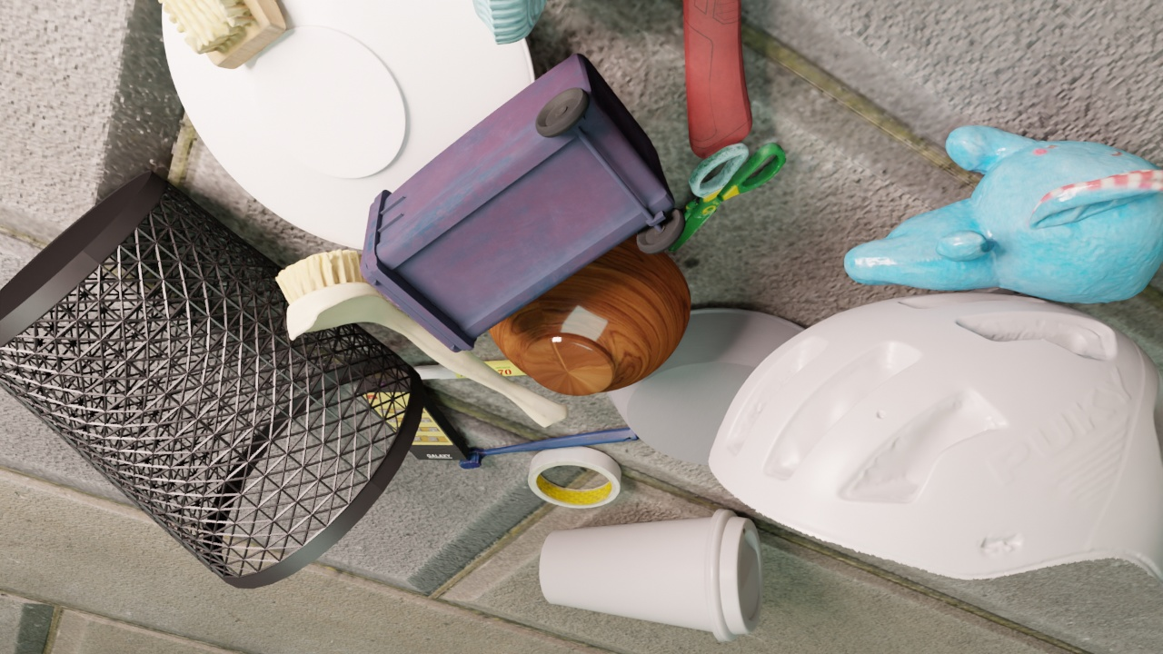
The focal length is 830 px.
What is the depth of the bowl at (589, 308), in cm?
56.0
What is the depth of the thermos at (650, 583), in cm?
89.2
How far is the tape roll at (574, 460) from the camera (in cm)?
84.7
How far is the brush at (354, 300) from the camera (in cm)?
62.8
